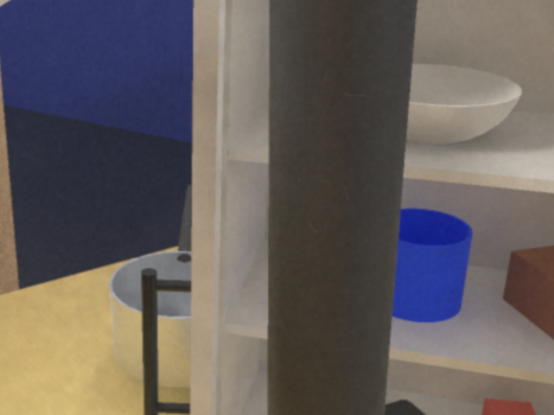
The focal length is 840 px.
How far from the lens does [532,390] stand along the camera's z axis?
94.9cm

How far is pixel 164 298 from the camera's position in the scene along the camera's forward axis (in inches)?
43.62

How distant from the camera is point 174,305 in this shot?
3.661 feet

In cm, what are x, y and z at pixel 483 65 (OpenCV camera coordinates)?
(19.5, -13.5, 82.6)

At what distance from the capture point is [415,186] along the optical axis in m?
0.884

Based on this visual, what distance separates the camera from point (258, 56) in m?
0.783

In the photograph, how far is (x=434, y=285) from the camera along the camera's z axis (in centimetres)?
77.7

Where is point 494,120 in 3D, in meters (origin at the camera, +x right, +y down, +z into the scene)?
(0.175, -0.071, 0.706)

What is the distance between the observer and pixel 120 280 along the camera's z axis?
1.042 meters

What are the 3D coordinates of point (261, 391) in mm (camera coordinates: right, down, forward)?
(-18, 211, 961)

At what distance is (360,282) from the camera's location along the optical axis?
392 millimetres

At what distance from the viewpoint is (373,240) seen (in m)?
0.386
